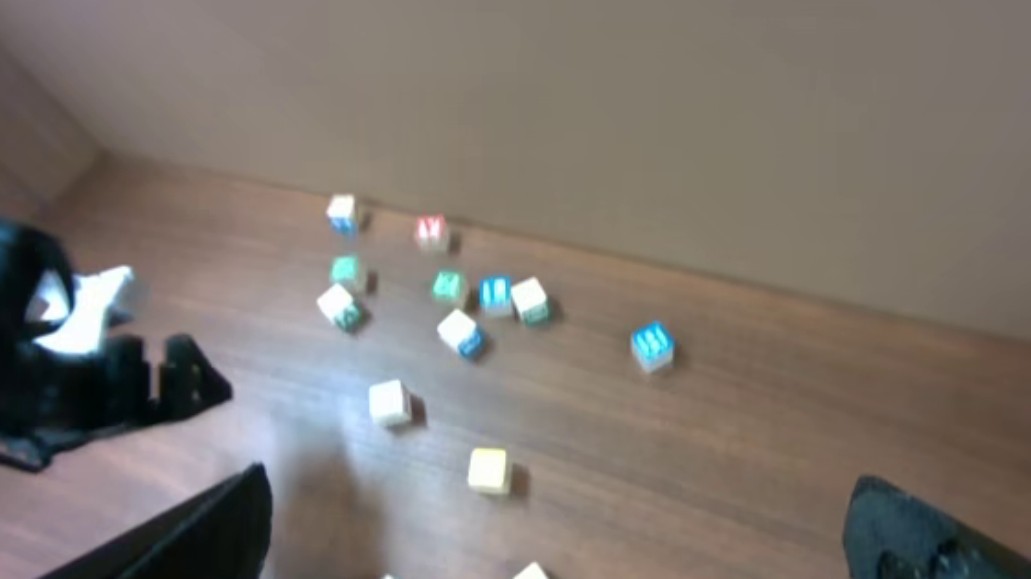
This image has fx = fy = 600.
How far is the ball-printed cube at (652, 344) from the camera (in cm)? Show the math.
Actual size ≈ 4.2 cm
Opposite edges: (643, 328), (665, 366)
Size in the image = √((665 − 643)² + (366 − 328)²) = 44 px
Distance = focal length × actual size ÷ size in the image = 600 × 4.2 ÷ 44 = 57.3 cm
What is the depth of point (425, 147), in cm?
61.5
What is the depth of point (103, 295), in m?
0.432
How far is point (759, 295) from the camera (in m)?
0.597
